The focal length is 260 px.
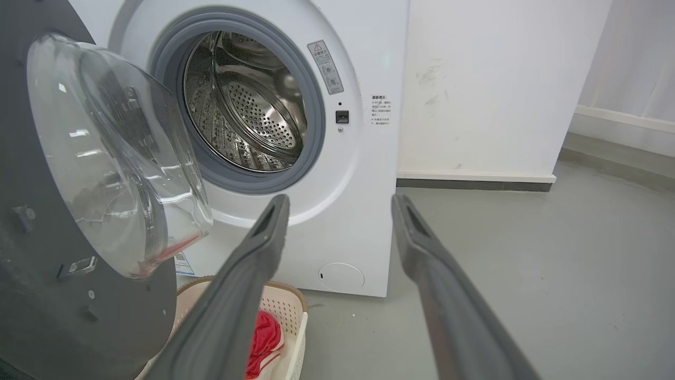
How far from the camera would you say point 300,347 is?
17.38 inches

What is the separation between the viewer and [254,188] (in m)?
0.57

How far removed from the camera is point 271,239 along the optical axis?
8.8 cm

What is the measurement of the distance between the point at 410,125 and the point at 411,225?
1.00m

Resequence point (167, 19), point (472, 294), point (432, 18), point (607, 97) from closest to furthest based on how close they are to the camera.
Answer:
point (472, 294)
point (167, 19)
point (432, 18)
point (607, 97)

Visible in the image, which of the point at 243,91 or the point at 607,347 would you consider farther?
the point at 243,91

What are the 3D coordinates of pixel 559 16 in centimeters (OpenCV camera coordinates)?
(69.6, -52.8, 76.7)

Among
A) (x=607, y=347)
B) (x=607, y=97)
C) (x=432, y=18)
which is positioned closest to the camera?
(x=607, y=347)

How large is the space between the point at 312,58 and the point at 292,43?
1.57 inches

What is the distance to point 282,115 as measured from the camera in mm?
870

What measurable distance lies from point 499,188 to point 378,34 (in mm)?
990

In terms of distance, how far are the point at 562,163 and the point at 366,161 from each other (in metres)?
1.30

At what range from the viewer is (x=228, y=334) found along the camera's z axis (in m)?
0.06

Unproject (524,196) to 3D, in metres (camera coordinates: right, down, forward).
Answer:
(0.771, 0.036, 1.041)

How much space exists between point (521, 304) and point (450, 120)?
65.1cm

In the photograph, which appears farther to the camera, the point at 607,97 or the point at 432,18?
the point at 607,97

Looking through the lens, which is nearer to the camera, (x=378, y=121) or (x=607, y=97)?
(x=378, y=121)

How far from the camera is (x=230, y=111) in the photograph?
88.8 cm

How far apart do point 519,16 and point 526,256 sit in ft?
2.44

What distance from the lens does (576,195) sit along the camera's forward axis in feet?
3.34

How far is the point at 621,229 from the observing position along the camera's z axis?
837 millimetres

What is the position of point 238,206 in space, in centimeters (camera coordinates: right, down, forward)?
(-21.8, 4.4, 59.9)

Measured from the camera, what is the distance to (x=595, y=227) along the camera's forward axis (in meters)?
0.86
